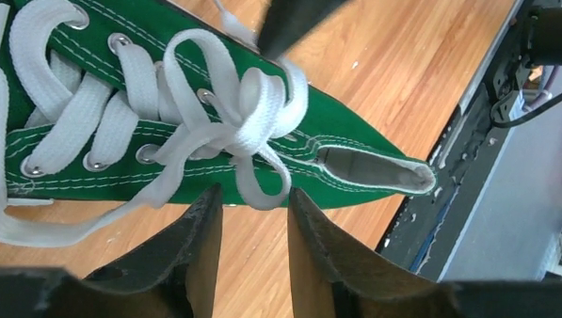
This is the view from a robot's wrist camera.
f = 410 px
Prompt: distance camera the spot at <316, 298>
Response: about 3.0 inches

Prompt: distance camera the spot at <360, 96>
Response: about 11.5 inches

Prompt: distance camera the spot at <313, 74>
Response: about 10.1 inches

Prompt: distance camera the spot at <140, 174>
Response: about 5.4 inches

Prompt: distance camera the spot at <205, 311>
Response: about 3.7 inches

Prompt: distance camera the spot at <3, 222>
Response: about 5.1 inches

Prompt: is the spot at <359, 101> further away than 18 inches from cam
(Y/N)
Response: N

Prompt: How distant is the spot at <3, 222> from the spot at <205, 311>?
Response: about 3.3 inches

